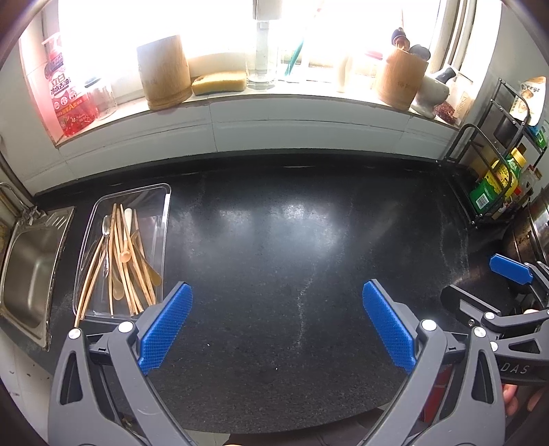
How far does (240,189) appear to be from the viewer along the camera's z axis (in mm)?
420

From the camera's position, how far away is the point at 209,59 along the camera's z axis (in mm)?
305

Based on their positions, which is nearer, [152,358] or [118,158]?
[152,358]

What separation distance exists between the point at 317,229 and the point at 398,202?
0.728 ft

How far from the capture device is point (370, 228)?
15.15 inches

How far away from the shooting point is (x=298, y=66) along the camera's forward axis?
0.32 meters

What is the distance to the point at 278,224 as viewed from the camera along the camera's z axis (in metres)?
0.38

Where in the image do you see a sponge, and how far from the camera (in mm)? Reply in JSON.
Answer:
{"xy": [219, 82], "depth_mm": 308}

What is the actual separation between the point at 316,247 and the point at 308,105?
0.27 m

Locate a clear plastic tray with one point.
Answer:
[161,219]

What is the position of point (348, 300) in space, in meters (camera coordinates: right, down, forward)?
(0.118, 0.124, 0.307)

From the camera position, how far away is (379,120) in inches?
15.10

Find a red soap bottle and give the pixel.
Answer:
[65, 92]

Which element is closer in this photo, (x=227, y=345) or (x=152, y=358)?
(x=152, y=358)

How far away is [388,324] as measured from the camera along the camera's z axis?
0.07 meters

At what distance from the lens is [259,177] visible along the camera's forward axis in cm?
44.1

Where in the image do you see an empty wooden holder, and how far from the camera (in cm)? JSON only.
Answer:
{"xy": [165, 71], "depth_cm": 24.8}

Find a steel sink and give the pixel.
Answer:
(24, 267)

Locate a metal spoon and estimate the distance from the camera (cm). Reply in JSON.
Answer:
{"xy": [105, 226], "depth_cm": 33.5}

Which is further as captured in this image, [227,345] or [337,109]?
[337,109]

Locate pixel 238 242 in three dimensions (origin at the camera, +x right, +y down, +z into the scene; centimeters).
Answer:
(-6.2, 3.3, 35.6)

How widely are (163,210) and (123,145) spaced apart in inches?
7.92

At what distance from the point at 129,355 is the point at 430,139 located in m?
0.65
